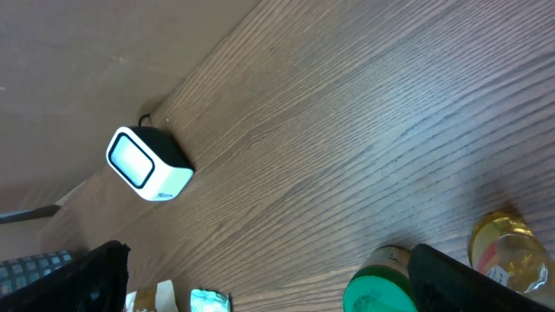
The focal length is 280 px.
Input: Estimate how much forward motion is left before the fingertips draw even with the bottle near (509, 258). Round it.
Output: ~3 inches
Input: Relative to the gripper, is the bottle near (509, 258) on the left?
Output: no
